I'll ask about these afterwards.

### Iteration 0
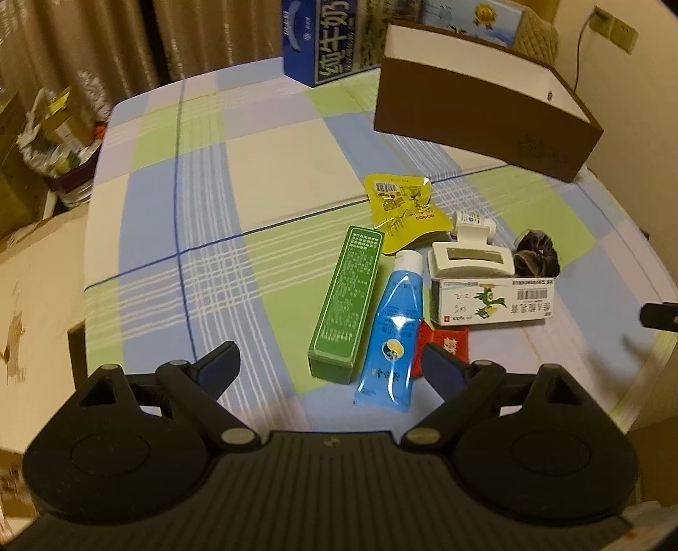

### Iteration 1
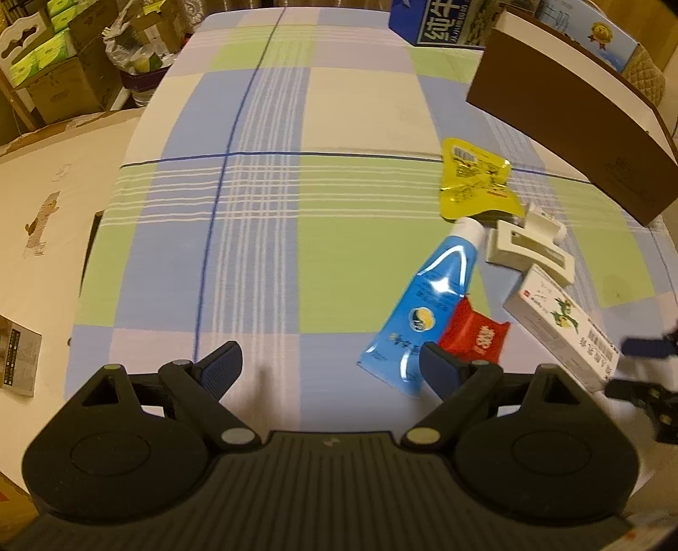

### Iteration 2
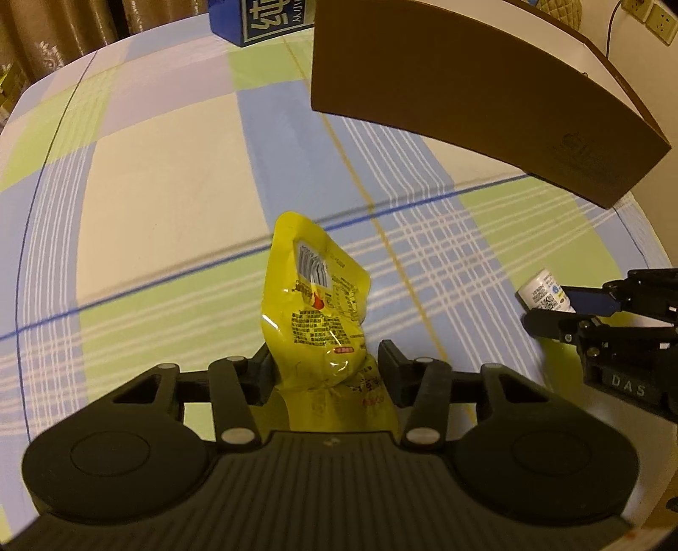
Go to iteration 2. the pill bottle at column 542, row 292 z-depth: 17.1 cm.
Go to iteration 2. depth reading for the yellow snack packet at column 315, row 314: 13.2 cm.
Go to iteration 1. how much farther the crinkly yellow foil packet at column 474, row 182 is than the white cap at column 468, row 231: 4.0 cm.
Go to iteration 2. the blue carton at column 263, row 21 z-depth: 28.5 cm.
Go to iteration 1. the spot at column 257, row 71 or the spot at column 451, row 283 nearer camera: The spot at column 451, row 283.
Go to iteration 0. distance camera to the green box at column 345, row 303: 21.8 cm.
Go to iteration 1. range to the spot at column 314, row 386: 19.5 cm.
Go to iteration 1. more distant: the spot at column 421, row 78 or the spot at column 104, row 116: The spot at column 104, row 116.
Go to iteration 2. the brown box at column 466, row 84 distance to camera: 19.2 cm.
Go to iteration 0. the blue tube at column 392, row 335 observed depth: 25.3 cm.
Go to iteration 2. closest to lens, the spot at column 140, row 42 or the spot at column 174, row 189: The spot at column 174, row 189.
